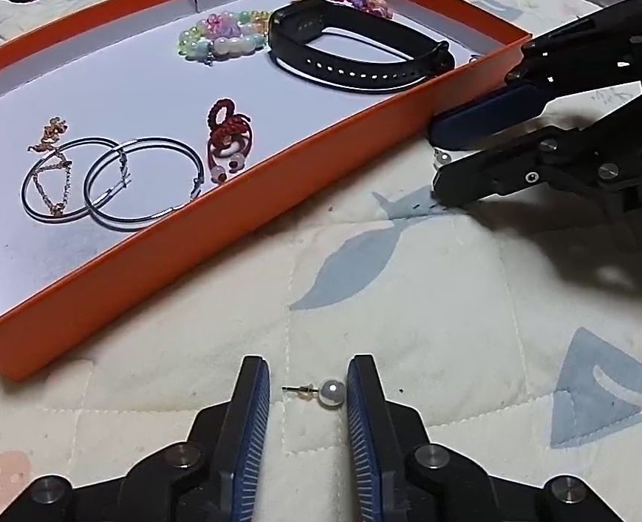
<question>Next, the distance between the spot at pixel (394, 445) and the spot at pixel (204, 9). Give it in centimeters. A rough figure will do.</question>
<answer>I'd say 29 centimeters.</answer>
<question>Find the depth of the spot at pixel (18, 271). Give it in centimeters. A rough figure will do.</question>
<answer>14 centimeters from the camera.</answer>
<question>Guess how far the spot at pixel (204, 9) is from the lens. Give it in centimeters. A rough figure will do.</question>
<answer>Estimated at 27 centimeters.</answer>
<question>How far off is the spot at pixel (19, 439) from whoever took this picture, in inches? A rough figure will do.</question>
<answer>The spot at pixel (19, 439) sits about 4 inches away.</answer>
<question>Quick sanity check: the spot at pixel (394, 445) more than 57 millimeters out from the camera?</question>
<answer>Yes</answer>
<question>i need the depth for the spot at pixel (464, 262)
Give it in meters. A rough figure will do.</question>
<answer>I'd estimate 0.16 meters.</answer>
